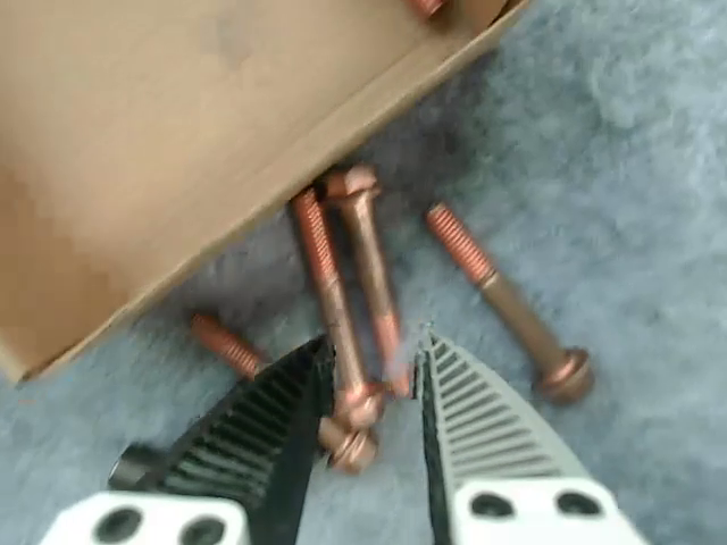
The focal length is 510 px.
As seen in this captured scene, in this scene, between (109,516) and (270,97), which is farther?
(270,97)

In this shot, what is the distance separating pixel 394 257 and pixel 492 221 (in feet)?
0.108

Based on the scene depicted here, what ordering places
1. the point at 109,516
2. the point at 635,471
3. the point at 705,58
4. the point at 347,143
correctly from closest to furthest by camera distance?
the point at 109,516, the point at 347,143, the point at 705,58, the point at 635,471

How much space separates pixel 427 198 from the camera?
0.163 meters

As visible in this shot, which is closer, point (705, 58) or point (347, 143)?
point (347, 143)

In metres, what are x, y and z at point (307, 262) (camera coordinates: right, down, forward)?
(-0.019, -0.004, 0.170)

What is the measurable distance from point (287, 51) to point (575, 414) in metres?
0.149

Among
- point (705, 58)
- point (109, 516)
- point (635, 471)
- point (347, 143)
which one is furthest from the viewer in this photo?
point (635, 471)

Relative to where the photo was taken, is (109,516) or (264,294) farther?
(264,294)

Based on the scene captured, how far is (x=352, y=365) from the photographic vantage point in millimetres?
166

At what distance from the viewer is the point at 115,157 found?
0.546 feet

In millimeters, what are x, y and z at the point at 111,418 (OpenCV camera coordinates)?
(-91, 52, 186)

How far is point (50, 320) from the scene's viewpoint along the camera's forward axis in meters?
0.140

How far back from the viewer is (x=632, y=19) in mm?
150

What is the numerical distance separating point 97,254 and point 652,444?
0.195m

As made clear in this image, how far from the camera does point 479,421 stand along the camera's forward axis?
94mm

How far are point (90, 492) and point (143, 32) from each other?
163 mm

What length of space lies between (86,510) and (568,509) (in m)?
0.069

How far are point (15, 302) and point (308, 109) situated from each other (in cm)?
9.7

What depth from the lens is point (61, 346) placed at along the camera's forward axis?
13.8 centimetres

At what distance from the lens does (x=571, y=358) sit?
16.0cm

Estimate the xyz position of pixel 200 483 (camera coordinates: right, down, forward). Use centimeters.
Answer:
(-2.6, 3.3, 8.2)

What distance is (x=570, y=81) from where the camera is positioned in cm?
15.4
